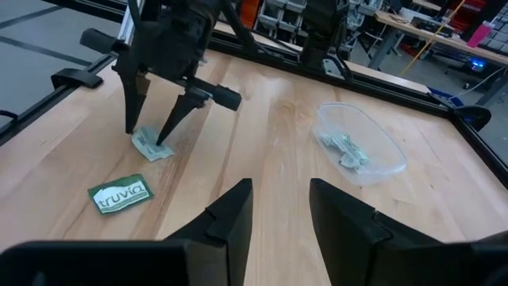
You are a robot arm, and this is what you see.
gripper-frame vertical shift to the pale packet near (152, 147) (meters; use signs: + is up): -0.058
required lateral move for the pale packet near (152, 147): left
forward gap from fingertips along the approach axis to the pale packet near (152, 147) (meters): 0.195
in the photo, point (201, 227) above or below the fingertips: below
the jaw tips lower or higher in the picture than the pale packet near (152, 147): lower
